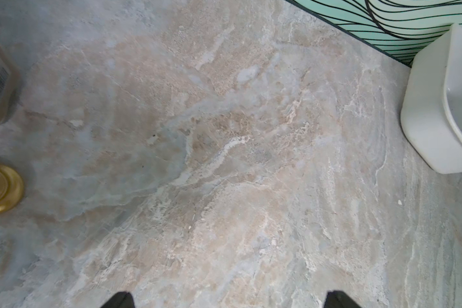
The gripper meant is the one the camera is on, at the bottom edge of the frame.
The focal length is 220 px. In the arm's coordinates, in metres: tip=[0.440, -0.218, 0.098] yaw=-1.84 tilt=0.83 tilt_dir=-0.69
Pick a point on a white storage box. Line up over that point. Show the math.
White storage box: pixel (438, 104)
Where the gripper would land: (183, 275)
Error right in the image ≈ 0.358 m
Error up in the image ≈ 0.212 m
Image right, in the arm's axes = (cos(yaw), sin(yaw)) = (cos(-1.84), sin(-1.84)) = (-0.266, -0.964)
Image up, in the arm's axes = (-sin(yaw), cos(yaw)) = (0.964, -0.266)
Move = error right × image right + error up × image up = 0.358 × (-0.266, -0.964) + 0.212 × (0.964, -0.266) = (0.109, -0.402) m
New position = tip + move = (0.440, -0.218) + (0.109, -0.402) = (0.549, -0.620) m
Length of the move = √(0.109² + (-0.402)²) = 0.417 m
Lined up before moving (within 0.02 m)? 0.417 ≥ 0.02, so no
